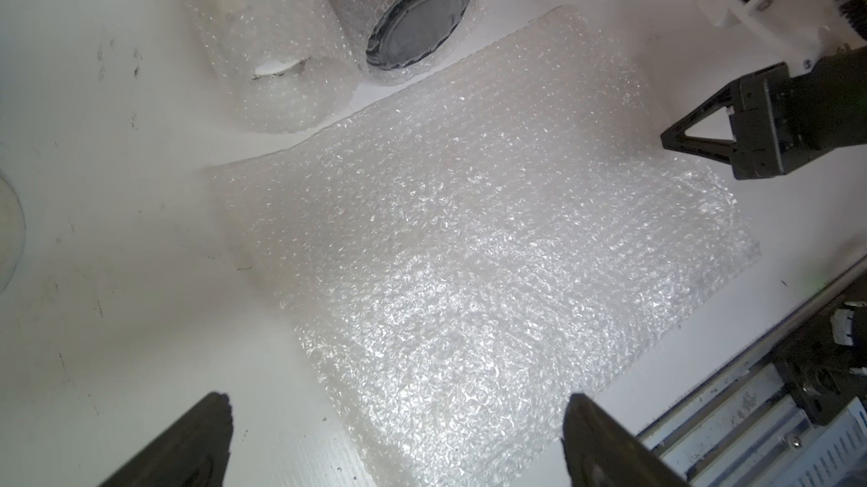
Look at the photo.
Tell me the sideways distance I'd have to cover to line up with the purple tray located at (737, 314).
Can't see any purple tray
At which pixel can you see the sheet, and how far away, in cm?
(465, 244), 28.8 cm
